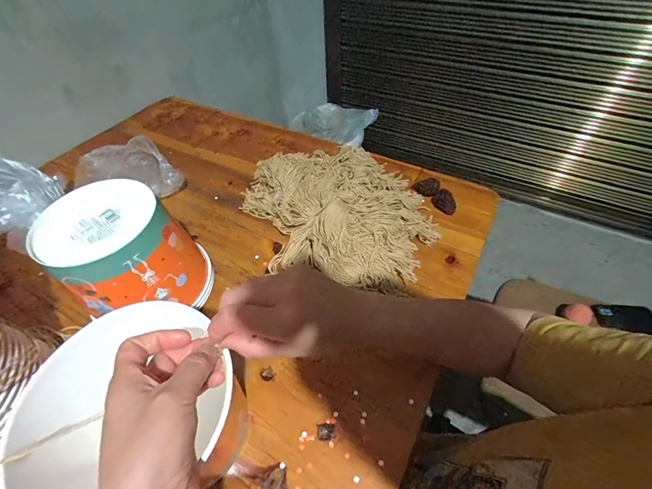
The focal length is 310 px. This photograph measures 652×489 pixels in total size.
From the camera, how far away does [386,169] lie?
23.03 inches

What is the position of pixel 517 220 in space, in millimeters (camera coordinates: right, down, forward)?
(786, -100, 1266)

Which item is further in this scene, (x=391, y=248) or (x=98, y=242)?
(x=391, y=248)

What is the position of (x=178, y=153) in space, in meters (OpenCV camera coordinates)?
(-0.311, -0.193, 0.650)

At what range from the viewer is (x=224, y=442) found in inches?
13.05

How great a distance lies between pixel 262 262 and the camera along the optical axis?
47.4 cm

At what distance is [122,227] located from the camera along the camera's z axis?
33.6 centimetres

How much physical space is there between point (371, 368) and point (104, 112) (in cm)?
81.1

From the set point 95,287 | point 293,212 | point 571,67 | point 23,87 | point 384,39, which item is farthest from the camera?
point 384,39

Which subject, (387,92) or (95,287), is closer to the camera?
(95,287)

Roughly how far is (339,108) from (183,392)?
123.8cm

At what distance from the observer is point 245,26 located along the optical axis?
1109 millimetres

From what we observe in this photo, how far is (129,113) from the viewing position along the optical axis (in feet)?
2.504

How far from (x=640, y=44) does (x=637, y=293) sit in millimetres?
1343

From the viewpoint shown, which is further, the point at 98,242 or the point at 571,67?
the point at 98,242

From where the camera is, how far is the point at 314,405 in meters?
0.353

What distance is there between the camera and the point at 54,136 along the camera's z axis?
2.140 feet

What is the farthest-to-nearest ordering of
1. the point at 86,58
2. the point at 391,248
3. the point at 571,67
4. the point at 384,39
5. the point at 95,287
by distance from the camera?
the point at 384,39 → the point at 86,58 → the point at 391,248 → the point at 95,287 → the point at 571,67

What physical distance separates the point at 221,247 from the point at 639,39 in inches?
18.97

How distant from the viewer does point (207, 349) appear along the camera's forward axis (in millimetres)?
239

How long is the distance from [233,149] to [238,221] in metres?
0.230

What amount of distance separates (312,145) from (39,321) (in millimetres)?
527

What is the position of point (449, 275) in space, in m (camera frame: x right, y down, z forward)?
(0.176, 0.045, 0.442)
